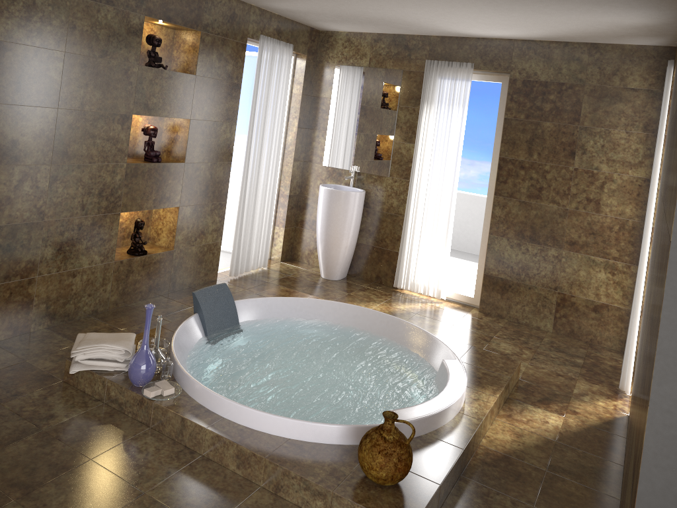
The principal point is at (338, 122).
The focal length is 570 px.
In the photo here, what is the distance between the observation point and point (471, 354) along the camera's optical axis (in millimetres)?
3862

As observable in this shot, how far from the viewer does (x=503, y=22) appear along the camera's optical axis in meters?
4.50

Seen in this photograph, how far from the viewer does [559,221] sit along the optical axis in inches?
193

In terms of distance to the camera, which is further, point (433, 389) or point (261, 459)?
point (433, 389)

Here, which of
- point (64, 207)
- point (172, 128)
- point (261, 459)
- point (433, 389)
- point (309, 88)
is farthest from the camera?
point (309, 88)

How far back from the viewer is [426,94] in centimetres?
554

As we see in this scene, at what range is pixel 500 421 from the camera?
3257 millimetres

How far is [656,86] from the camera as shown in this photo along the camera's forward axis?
4.61m

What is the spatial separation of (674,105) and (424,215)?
320cm

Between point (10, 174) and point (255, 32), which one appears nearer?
point (10, 174)

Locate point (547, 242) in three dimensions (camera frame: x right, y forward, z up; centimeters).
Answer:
(181, 495, -104)

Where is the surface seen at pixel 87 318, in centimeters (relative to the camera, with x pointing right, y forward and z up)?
(-173, 394, -135)

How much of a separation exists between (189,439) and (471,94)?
60.4ft

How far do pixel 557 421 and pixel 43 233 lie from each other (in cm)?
332

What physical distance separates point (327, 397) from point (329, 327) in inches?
40.5

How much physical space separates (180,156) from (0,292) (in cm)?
161

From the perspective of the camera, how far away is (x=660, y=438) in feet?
3.99

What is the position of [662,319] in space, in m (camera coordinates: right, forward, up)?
(0.70, 1.22, -0.42)

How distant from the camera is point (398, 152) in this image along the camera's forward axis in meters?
5.66

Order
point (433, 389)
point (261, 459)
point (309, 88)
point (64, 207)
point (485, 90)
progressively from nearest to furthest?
point (261, 459) < point (433, 389) < point (64, 207) < point (309, 88) < point (485, 90)

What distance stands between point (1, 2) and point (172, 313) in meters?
2.42

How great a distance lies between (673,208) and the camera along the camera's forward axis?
4.28ft

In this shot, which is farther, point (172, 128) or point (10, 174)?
point (172, 128)
